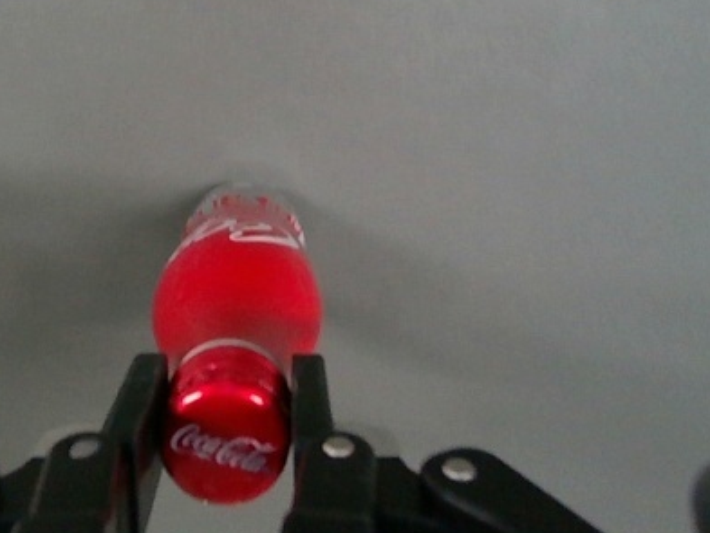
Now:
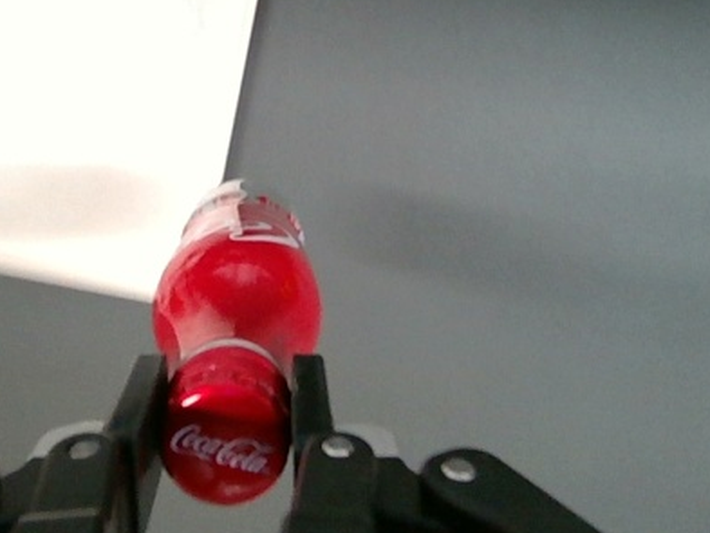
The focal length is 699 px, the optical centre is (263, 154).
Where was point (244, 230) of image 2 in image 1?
moved
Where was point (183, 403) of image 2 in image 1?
moved
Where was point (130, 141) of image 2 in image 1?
out of view
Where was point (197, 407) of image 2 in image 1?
moved
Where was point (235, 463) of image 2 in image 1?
moved
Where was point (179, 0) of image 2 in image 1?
out of view
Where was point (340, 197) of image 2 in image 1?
out of view
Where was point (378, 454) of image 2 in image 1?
on the gripper
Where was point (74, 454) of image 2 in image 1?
on the gripper
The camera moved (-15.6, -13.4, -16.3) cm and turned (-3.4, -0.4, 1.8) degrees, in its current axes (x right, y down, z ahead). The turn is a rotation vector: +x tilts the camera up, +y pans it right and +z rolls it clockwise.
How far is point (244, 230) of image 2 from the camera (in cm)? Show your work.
Same point in image 1: it moved, so can't triangulate
Estimated depth: about 19.6 cm
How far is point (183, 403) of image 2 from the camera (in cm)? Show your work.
Same point in image 1: it moved, so can't triangulate
Estimated depth: about 13.0 cm
